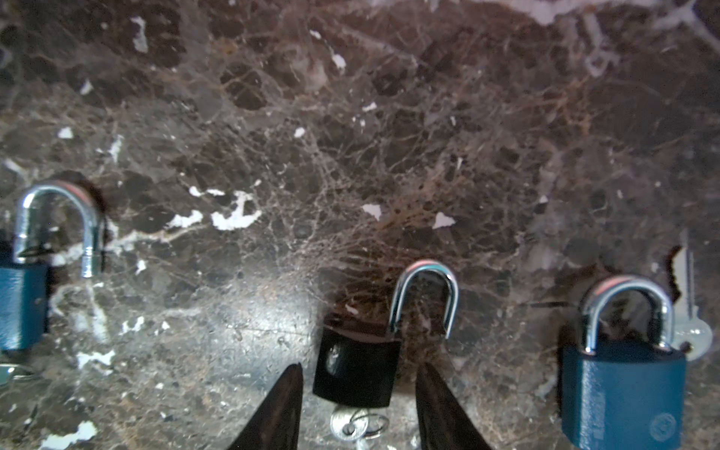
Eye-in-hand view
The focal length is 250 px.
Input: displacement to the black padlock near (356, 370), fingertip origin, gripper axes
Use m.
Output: The hand-frame displacement from the fingertips to the black padlock near (356, 370) is 0.001 meters right, 0.001 meters up and 0.002 meters forward.
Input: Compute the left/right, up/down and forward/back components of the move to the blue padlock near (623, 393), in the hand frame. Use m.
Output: To touch the blue padlock near (623, 393), the robot must shift its gripper 0.096 meters right, 0.000 meters down and 0.006 meters back.
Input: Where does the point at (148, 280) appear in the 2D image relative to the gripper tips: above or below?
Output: In the 2D image, the point at (148, 280) is above the gripper tips.
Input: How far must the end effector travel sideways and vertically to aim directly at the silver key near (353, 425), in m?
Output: To line the gripper up with the silver key near (353, 425), it should move 0.001 meters left and 0.033 meters down.
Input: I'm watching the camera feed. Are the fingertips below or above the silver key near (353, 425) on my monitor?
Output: In the image, the fingertips are above the silver key near (353, 425).
